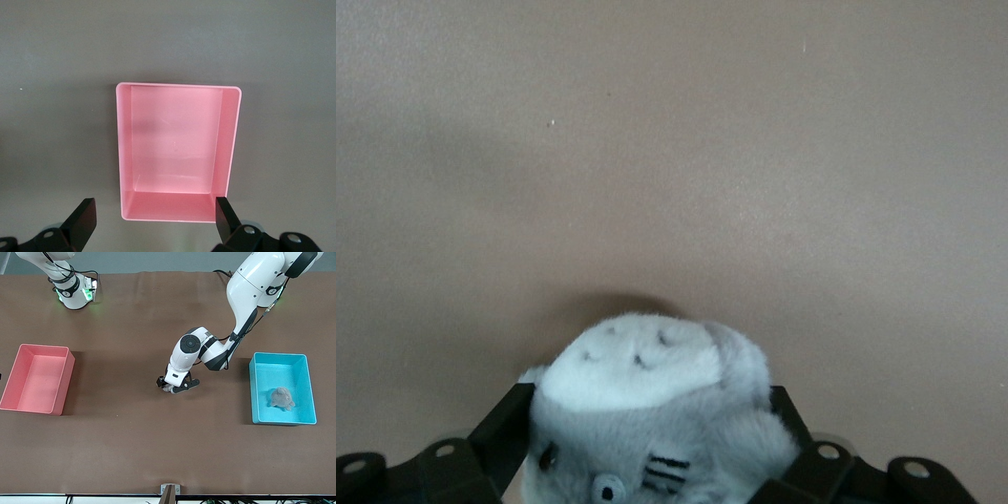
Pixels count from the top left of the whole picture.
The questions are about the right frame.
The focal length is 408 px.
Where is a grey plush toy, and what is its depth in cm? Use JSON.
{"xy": [652, 421], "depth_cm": 11.8}
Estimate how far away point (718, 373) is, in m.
0.125
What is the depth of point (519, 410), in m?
0.135
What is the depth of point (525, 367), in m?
0.169
